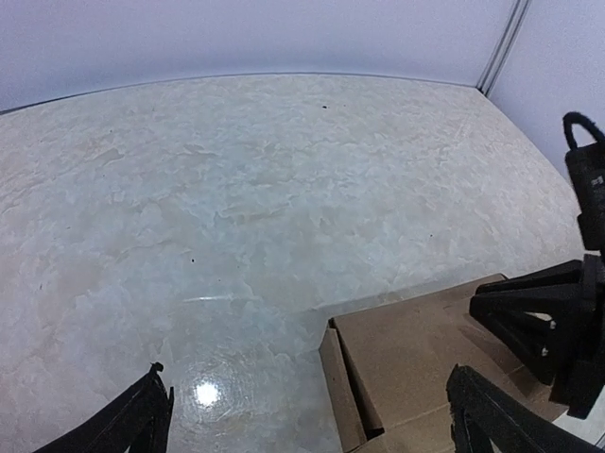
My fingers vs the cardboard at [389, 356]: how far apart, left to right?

Probably 56 millimeters right.

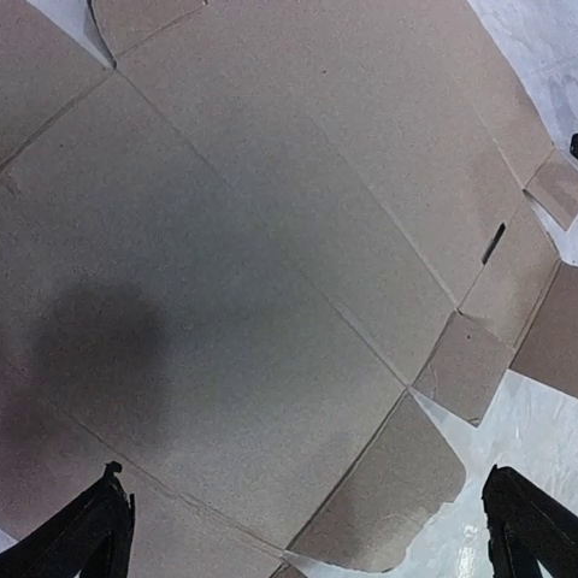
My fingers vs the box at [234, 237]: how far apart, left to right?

Probably 24 millimeters left.

